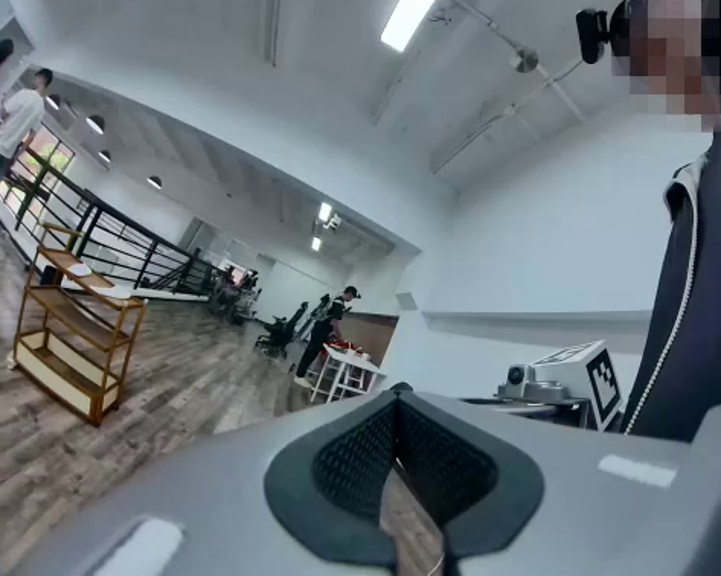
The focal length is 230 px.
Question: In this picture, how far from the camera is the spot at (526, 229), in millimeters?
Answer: about 1334 millimeters

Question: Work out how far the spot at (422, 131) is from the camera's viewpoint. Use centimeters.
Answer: about 223.7 centimeters

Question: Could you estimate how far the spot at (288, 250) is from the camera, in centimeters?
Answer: about 664.3 centimeters

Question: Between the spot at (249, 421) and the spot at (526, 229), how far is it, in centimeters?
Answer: about 263.1 centimeters

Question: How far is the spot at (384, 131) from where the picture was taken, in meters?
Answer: about 2.354 meters

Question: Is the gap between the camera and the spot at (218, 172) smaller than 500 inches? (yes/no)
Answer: yes

